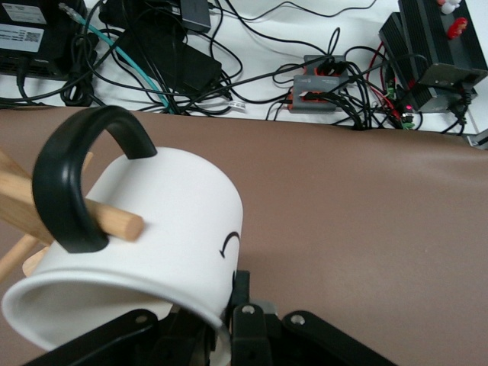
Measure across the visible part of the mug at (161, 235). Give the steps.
Physical size ≈ 8.6 cm
Endpoints: (46, 225), (239, 242)
Size in the image = √((239 − 46)² + (242 − 225)²) = 194 px
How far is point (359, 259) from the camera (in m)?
0.48
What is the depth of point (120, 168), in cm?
14.7
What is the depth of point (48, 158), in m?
0.10
